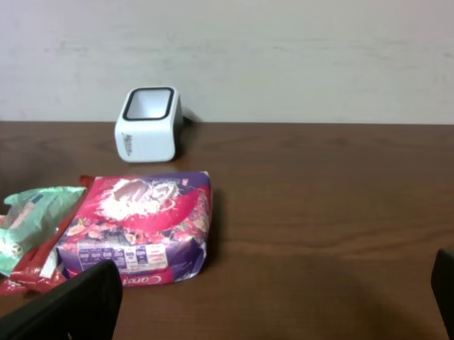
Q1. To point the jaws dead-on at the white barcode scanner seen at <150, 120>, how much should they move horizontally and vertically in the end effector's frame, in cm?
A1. 18.1 centimetres left, then 5.4 centimetres down

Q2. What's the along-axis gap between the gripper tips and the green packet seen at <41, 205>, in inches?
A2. About 8.3 inches

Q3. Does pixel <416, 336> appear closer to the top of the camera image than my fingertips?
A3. No

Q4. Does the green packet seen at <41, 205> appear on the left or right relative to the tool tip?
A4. Left

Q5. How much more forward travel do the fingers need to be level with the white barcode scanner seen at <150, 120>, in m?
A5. About 0.380 metres

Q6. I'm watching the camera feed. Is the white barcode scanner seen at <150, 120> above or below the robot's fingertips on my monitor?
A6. Above

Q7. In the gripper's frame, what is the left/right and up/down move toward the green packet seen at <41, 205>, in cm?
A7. 24.6 centimetres left, then 10.0 centimetres down

